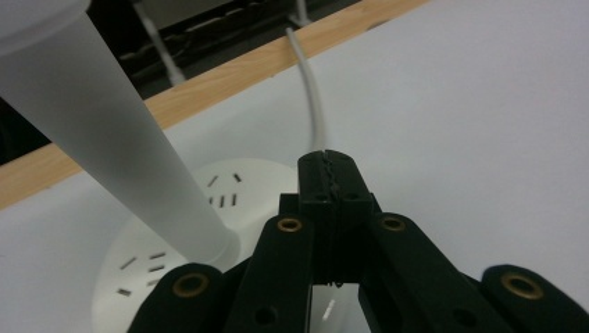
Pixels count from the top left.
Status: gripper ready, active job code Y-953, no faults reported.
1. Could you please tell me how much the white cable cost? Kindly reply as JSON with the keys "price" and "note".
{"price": null, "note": "The price can't be told from the photo."}
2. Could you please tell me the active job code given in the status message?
The active job code is Y-953.
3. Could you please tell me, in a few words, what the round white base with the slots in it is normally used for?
Plugging in electrical devices.
4. What's the spatial distance between the frosted stem at column 104, row 131 and the point at column 417, row 81, in mm? Number only.
224
5. How far does the camera sit from the frosted stem at column 104, row 131, in mm? Number only.
71
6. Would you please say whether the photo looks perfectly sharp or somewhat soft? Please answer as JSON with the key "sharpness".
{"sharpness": "somewhat soft"}
